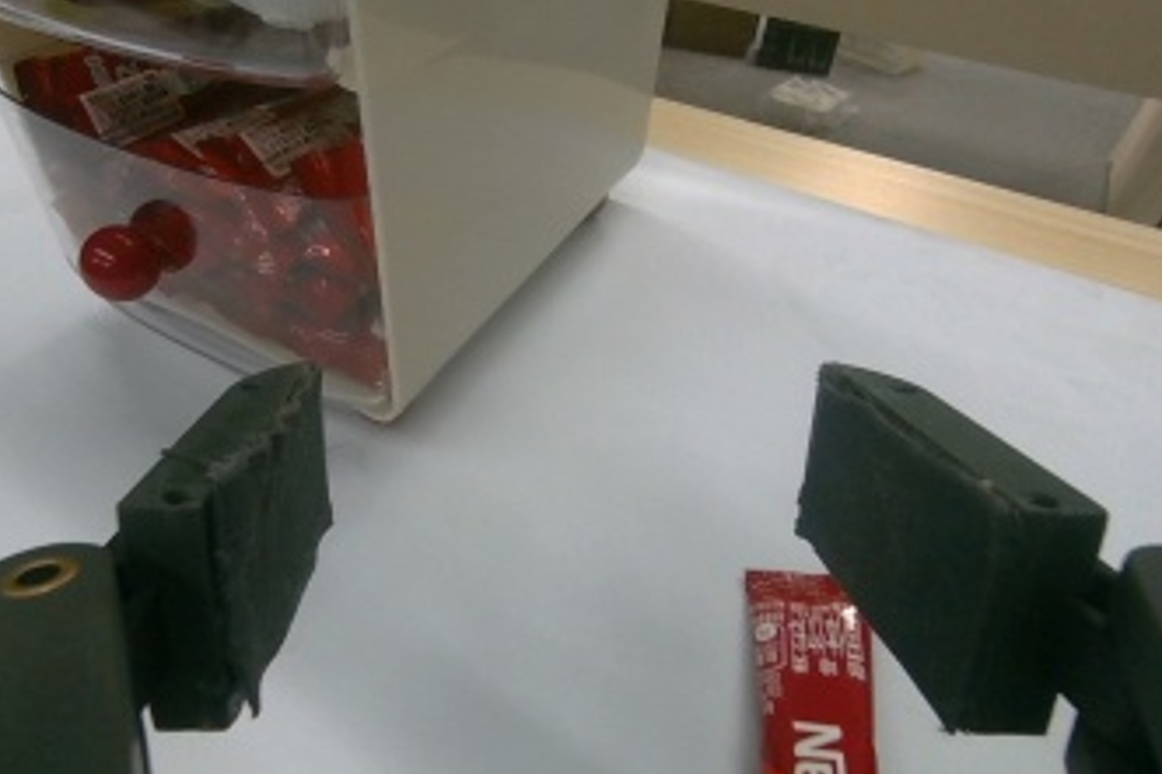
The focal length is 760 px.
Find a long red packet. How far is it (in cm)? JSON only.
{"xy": [810, 628], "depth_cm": 15.9}
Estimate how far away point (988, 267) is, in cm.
27.5
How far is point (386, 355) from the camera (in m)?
0.176
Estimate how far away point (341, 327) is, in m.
0.177
